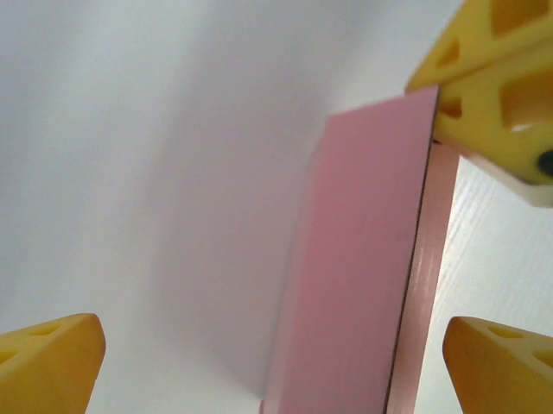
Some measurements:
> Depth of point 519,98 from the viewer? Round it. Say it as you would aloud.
three inches
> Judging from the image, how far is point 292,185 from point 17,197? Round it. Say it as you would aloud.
seven inches
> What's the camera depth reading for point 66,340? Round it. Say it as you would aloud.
three inches
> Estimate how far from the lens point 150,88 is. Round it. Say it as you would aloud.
eight inches
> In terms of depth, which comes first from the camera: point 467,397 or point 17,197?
point 467,397
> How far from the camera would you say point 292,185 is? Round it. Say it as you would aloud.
eight inches
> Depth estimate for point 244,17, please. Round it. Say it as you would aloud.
eight inches
